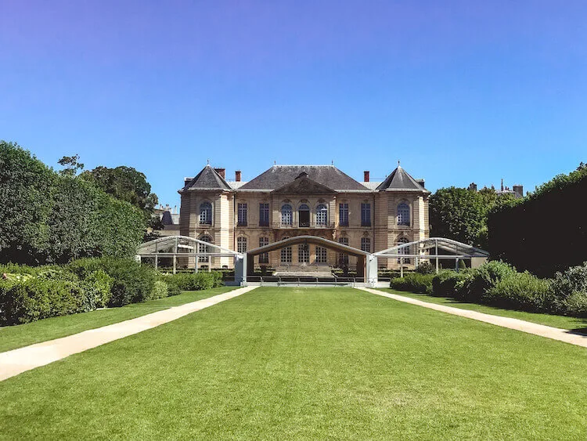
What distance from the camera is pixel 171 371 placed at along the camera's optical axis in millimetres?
6121

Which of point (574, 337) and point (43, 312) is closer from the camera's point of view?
point (574, 337)

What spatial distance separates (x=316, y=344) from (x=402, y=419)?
12.3ft

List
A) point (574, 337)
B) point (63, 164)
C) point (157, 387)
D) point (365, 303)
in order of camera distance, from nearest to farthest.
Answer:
point (157, 387) → point (574, 337) → point (365, 303) → point (63, 164)

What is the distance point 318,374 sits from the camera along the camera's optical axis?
19.6 feet

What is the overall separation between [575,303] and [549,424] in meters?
10.6

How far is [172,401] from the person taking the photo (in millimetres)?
4891

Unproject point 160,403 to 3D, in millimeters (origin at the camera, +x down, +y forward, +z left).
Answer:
(1802, 4812, 1313)

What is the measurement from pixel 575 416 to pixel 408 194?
47.8 m

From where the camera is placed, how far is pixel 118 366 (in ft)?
21.2

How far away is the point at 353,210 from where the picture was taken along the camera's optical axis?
2082 inches

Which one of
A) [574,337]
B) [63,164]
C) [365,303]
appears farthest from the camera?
[63,164]

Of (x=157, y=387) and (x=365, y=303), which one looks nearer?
(x=157, y=387)

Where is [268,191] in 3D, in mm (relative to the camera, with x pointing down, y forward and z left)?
(-3128, 52844, 2663)

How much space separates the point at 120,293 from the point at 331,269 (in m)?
31.4

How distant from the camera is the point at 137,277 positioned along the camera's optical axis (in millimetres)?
18266

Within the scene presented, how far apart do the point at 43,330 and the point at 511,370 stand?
29.7 feet

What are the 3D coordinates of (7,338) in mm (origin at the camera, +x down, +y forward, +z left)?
(2223, 9203, 5381)

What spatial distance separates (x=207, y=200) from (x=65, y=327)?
4145 centimetres

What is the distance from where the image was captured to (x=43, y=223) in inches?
829

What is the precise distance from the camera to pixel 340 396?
505 centimetres

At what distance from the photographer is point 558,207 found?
23672 mm
